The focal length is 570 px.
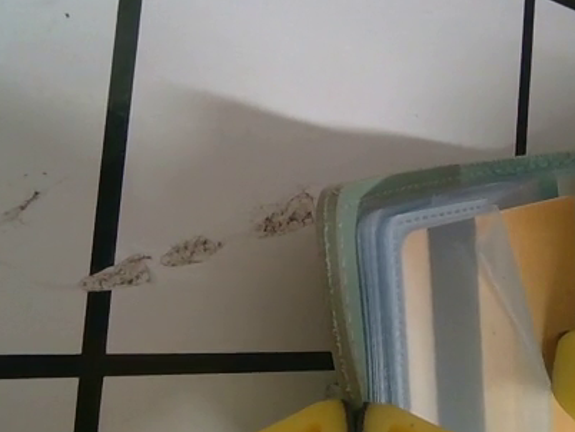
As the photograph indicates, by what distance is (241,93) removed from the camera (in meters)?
0.11

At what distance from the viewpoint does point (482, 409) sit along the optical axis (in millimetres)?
108

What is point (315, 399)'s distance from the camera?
0.12 meters

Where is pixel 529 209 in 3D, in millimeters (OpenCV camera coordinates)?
(52, -1, 116)

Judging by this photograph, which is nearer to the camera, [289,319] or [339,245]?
[339,245]

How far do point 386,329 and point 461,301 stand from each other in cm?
1.9

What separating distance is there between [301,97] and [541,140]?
0.236 feet

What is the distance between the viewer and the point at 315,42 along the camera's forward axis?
0.397 ft

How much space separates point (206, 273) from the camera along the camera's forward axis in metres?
0.11

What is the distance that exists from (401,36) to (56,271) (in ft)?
0.29

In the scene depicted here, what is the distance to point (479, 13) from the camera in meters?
0.14

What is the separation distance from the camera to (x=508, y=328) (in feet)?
0.37

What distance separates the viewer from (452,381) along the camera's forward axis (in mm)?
105

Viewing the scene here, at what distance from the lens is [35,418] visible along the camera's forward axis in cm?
9.8

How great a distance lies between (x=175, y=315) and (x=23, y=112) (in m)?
0.04

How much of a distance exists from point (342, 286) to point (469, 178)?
1.35 inches

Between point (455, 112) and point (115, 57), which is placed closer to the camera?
point (115, 57)

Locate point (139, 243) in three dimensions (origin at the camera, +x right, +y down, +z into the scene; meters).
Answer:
(-0.027, 0.005, 0.106)

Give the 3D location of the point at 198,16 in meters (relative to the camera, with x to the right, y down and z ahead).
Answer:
(-0.017, -0.038, 0.111)

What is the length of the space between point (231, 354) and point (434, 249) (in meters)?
0.04
